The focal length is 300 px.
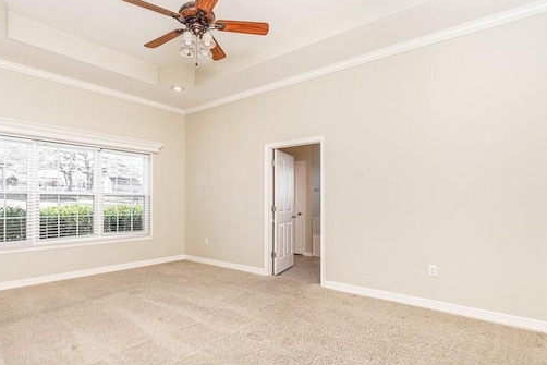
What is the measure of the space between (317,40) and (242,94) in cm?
181

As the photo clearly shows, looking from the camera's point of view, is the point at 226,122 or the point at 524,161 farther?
the point at 226,122

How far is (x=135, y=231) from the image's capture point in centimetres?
505

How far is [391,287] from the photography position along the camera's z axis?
11.6ft

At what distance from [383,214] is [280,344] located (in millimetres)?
1996

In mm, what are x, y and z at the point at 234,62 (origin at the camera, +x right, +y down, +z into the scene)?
(-552, -1640, 4179)

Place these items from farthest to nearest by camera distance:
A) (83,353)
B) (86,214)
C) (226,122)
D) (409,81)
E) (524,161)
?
(226,122)
(86,214)
(409,81)
(524,161)
(83,353)

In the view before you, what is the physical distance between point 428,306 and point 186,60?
174 inches

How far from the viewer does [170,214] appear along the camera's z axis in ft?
18.1

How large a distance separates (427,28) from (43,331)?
4.70m

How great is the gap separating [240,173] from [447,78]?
3027mm

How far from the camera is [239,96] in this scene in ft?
16.5

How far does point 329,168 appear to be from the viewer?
404cm

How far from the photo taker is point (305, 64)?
13.2 ft

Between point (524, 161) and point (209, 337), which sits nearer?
point (209, 337)

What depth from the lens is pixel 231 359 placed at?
83.3 inches

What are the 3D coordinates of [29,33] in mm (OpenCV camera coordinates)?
(-2769, -1690, 3260)

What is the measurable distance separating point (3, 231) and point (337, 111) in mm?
4622

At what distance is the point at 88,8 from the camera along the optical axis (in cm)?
310

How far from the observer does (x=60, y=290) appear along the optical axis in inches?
139

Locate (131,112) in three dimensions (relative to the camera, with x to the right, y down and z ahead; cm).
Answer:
(-244, -119, 498)

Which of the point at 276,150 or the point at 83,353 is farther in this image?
the point at 276,150

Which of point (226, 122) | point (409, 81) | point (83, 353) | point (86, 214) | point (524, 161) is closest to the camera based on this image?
point (83, 353)
